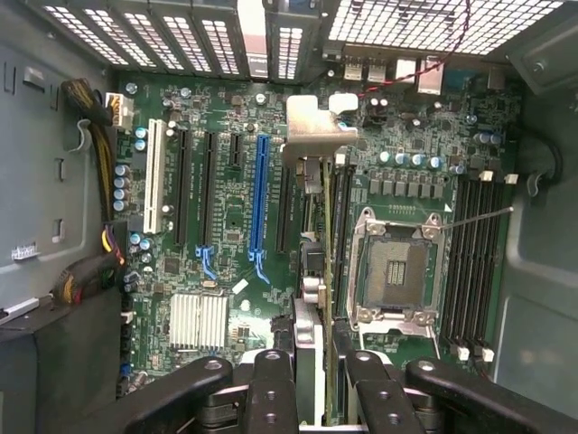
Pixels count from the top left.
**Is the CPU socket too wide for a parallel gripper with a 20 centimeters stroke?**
no

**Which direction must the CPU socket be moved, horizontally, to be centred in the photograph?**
left

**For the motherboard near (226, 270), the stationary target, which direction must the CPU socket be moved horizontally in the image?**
left

